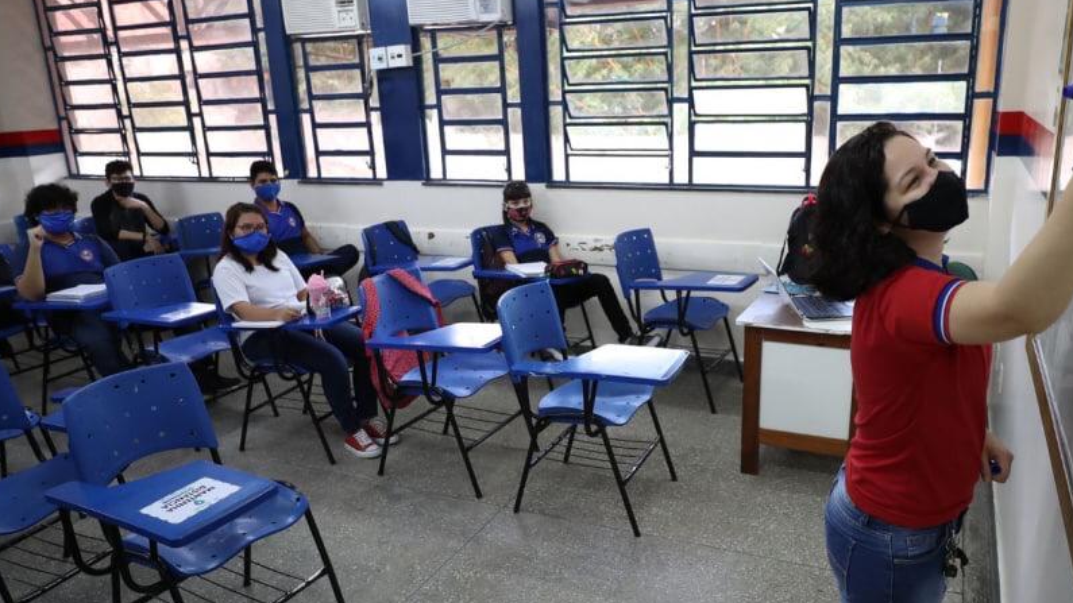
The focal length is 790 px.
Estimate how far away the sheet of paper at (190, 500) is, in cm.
240.6
